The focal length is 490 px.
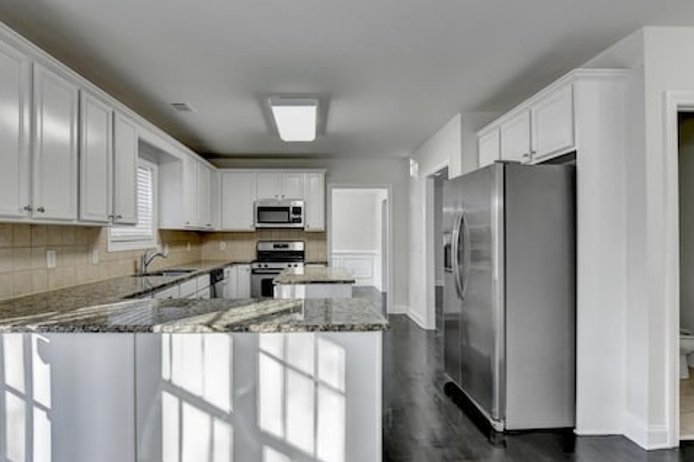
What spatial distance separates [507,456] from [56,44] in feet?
12.1

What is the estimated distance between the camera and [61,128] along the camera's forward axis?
8.91 feet

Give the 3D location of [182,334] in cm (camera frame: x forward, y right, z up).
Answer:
(203, -68, -43)

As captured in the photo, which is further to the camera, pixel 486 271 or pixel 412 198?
pixel 412 198

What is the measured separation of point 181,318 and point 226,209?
16.3ft

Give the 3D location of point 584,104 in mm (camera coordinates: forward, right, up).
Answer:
(3063, 1476, 789)

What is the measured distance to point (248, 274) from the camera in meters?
6.56

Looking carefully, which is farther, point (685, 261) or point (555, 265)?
point (685, 261)

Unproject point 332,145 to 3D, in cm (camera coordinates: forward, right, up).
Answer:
(642, -19, 113)

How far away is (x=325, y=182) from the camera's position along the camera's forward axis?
23.9ft

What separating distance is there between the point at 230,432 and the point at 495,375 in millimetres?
1818

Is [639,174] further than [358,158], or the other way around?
[358,158]

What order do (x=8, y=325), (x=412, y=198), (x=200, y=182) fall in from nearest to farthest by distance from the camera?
(x=8, y=325), (x=200, y=182), (x=412, y=198)

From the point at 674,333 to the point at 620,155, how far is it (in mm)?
1105

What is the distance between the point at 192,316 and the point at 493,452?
1.88 meters

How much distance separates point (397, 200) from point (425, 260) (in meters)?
1.61

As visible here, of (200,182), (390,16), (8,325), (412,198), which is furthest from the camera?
(412,198)

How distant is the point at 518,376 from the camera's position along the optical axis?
3133 millimetres

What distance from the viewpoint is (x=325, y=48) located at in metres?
3.15

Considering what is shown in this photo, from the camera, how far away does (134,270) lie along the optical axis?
4.67 meters

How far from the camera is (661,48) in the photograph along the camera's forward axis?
296cm

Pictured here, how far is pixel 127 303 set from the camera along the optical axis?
2.57 metres

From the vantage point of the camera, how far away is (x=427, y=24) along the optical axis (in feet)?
9.12
